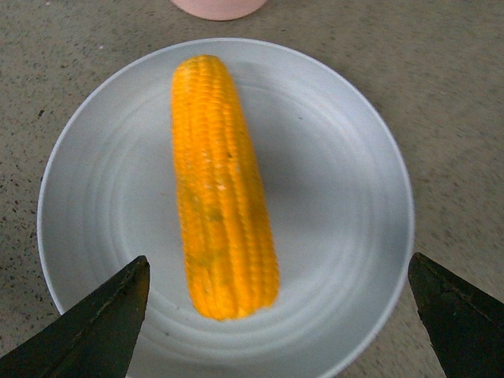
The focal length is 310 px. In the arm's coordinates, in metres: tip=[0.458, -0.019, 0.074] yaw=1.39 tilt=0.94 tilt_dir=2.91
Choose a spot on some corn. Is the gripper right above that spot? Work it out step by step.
Corn: at (221, 181)
Spot straight below the gripper: (257, 285)
Gap right in the image ≈ -0.020 m
Gap up in the image ≈ 0.050 m
Image right, in the arm's axes = (cos(yaw), sin(yaw)) = (cos(1.39), sin(1.39)) = (0.180, 0.984)
Image up, in the arm's axes = (-sin(yaw), cos(yaw)) = (-0.984, 0.180)
Move = gap right × image right + gap up × image up = -0.020 × (0.180, 0.984) + 0.050 × (-0.984, 0.180) = (-0.053, -0.011) m
Target = tip + move = (0.458, -0.019) + (-0.053, -0.011) = (0.405, -0.030) m
Distance to move = √((-0.053)² + (-0.011)²) = 0.054 m
Lined up (within 0.02 m)? 0.054 ≥ 0.02, so no
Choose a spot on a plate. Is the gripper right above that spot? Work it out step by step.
Plate: at (339, 198)
Spot straight below the gripper: (257, 285)
Gap right in the image ≈ 0.057 m
Gap up in the image ≈ 0.061 m
Image right, in the arm's axes = (cos(yaw), sin(yaw)) = (cos(1.39), sin(1.39)) = (0.180, 0.984)
Image up, in the arm's axes = (-sin(yaw), cos(yaw)) = (-0.984, 0.180)
Move = gap right × image right + gap up × image up = 0.057 × (0.180, 0.984) + 0.061 × (-0.984, 0.180) = (-0.050, 0.067) m
Target = tip + move = (0.458, -0.019) + (-0.050, 0.067) = (0.408, 0.048) m
Distance to move = √((-0.050)² + 0.067²) = 0.084 m
Lined up (within 0.02 m)? 0.084 ≥ 0.02, so no
